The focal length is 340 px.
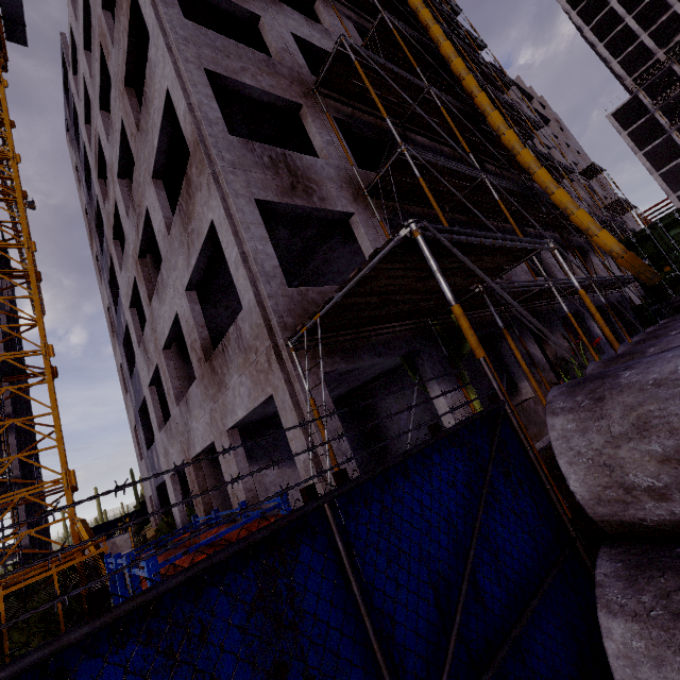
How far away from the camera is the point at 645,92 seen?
1992 inches

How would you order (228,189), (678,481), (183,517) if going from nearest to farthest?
(678,481), (228,189), (183,517)

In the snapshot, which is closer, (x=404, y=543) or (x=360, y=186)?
(x=404, y=543)

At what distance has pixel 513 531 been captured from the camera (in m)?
2.38

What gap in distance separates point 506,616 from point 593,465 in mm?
1158

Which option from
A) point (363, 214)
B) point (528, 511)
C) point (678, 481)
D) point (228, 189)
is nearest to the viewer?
point (678, 481)

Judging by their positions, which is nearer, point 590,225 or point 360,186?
point 360,186

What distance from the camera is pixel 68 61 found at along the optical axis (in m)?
21.2

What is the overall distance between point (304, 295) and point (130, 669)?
5.96 metres

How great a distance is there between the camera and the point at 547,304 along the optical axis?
43.0 ft

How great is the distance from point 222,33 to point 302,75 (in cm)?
347

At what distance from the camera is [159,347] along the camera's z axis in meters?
12.4

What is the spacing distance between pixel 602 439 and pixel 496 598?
4.19 feet

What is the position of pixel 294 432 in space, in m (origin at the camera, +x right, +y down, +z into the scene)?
(-0.77, 1.58, 5.79)

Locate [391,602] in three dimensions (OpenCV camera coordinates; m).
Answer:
(0.26, 1.31, 1.69)

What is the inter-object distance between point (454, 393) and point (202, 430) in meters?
7.02

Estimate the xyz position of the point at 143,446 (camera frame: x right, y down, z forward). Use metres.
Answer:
(-10.50, 5.72, 18.20)

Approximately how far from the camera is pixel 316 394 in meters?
5.89

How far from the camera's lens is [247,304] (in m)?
6.52

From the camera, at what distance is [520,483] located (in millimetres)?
2645

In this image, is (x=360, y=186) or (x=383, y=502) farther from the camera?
(x=360, y=186)

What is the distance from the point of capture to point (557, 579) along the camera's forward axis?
7.89 feet

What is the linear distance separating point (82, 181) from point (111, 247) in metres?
9.88
